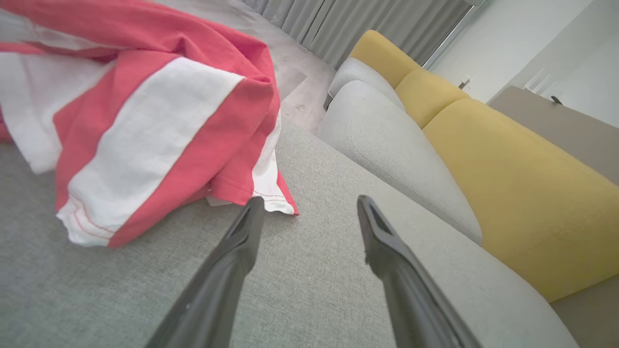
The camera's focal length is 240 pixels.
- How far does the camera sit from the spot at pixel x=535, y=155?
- 79.5 cm.
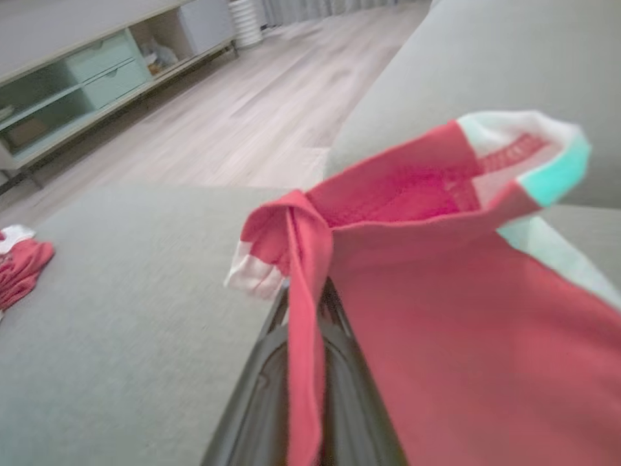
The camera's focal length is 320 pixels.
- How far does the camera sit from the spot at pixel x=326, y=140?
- 129.8 cm.
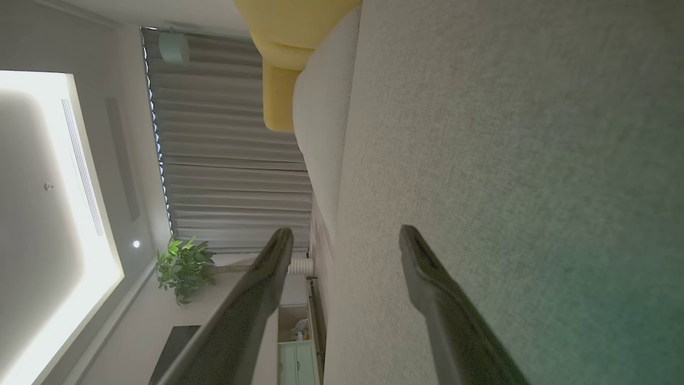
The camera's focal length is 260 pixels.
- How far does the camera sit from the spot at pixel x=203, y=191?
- 373.1 cm.
